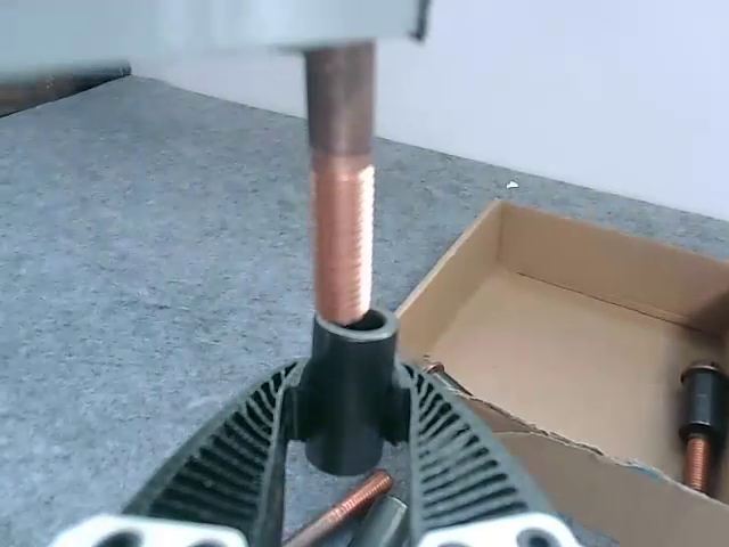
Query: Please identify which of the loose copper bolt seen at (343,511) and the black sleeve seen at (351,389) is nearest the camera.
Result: the black sleeve
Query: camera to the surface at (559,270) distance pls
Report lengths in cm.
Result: 32.3 centimeters.
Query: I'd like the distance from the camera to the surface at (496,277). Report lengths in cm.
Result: Around 33.6 centimeters.
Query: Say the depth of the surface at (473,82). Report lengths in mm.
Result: Around 454 millimeters.
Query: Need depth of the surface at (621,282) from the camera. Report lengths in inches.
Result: Looks like 12.0 inches.
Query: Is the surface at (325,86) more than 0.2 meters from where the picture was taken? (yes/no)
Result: no
